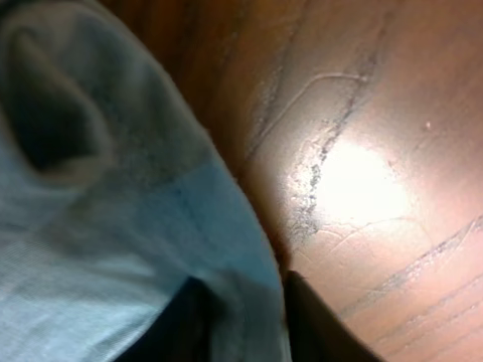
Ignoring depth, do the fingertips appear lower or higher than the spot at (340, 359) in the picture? higher
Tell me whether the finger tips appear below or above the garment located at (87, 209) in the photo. below
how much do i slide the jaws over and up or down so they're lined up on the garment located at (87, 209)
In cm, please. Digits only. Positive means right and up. (-4.0, 2.9)
